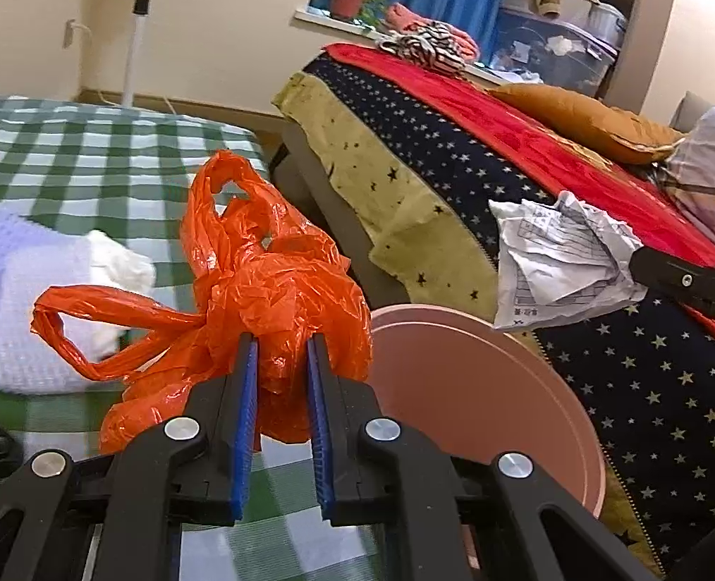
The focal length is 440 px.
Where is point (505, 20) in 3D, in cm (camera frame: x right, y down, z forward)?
(95.3, -154.6, 212.1)

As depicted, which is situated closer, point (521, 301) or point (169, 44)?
point (521, 301)

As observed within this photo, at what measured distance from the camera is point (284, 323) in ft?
0.403

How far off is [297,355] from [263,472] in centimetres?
11.0

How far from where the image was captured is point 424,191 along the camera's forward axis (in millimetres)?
573

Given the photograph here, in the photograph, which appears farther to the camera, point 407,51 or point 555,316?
point 407,51

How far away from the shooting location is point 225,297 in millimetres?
129

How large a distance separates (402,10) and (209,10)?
40.57 inches

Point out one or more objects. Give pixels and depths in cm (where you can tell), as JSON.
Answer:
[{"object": "paper", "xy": [559, 264], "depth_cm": 21.5}, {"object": "lilac knobbly mat", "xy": [30, 285]}, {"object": "white tissue", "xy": [118, 264], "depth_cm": 25.1}, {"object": "crumpled orange plastic bag", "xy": [263, 285], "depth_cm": 13.3}, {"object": "bin", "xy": [481, 398], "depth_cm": 41.5}]

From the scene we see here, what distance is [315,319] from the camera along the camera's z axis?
132 mm

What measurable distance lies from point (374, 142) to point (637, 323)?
1.760ft

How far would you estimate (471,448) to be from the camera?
422 millimetres

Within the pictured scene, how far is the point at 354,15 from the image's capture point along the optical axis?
1.629 meters

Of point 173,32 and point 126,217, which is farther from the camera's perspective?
point 173,32

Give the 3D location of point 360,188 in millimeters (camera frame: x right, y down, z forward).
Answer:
(7, -175, 740)

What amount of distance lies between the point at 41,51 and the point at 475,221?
1.042 m

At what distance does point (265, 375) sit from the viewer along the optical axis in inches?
4.59

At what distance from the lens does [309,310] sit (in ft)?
0.436
